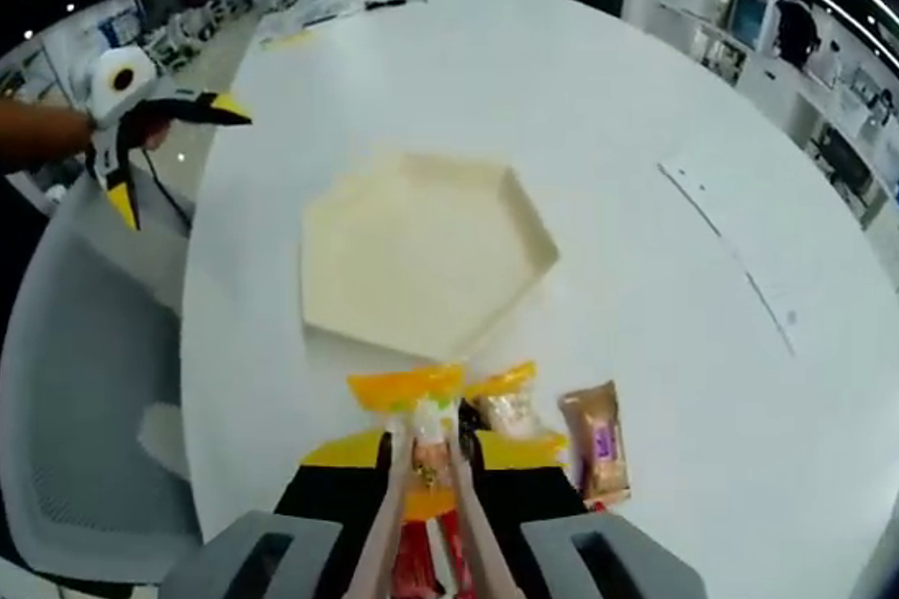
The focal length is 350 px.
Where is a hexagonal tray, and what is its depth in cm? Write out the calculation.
Location: (421, 251)
Endpoints: (302, 235), (545, 273)
Span in the image = √((545 - 302)² + (273 - 235)²) = 246 px
Actual span ≈ 20.8 cm
Distance from the camera = focal length × actual span / span in the image = 350 × 20.8 / 246 = 29.6 cm
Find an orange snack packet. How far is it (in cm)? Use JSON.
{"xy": [408, 387], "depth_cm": 14.5}
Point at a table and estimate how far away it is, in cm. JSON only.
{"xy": [701, 100], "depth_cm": 48.0}
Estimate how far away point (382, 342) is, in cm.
23.8
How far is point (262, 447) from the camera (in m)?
0.220
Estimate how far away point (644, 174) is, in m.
0.351
